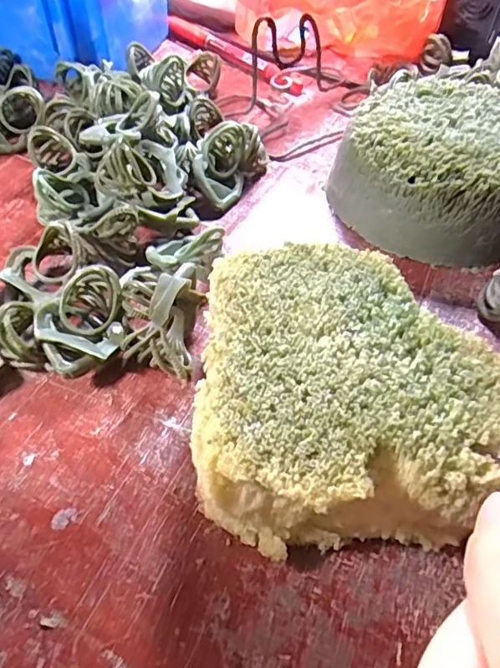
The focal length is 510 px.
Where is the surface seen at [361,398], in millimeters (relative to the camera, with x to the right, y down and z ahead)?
(33, 19, 151)

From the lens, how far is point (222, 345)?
6.40 inches

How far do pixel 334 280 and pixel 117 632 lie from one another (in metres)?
0.13

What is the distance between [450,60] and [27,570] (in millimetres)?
391

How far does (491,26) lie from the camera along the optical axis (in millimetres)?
353

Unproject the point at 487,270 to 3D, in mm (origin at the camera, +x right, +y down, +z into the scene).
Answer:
(115, -31, 246)

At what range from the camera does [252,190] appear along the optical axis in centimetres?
28.3

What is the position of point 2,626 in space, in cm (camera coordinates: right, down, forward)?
(-7.3, 8.6, 14.8)

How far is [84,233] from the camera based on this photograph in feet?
0.76

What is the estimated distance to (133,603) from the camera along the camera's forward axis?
0.15 metres

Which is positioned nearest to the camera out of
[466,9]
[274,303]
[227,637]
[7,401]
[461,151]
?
[227,637]

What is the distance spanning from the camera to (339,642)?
0.15 metres

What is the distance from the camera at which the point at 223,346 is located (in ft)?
0.53

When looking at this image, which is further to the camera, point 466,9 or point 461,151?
point 466,9

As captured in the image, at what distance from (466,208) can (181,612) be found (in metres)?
0.20

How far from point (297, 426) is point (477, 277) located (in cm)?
14.9

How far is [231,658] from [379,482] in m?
0.07

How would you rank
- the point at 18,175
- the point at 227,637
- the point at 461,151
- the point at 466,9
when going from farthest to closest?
the point at 466,9
the point at 18,175
the point at 461,151
the point at 227,637

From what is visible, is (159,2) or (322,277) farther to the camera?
(159,2)

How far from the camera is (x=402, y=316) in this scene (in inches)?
6.74

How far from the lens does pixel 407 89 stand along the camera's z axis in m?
0.27

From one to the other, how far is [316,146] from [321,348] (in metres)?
0.19

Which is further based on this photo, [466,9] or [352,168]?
[466,9]
